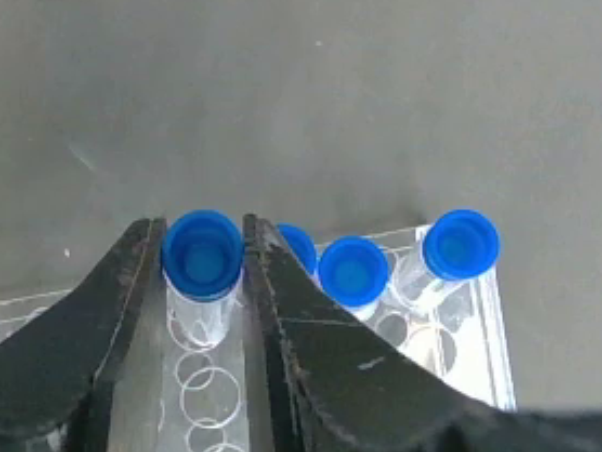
Measured from the camera, the test tube located at x=202, y=249 is 0.133m away.
Along the camera's viewing axis, the capped tubes located at x=354, y=269 is 0.159m out.
Pixel x=260, y=122 appears at a camera distance of 0.239m.
Seen from the camera, pixel x=37, y=117 lies at a depth of 0.222m.
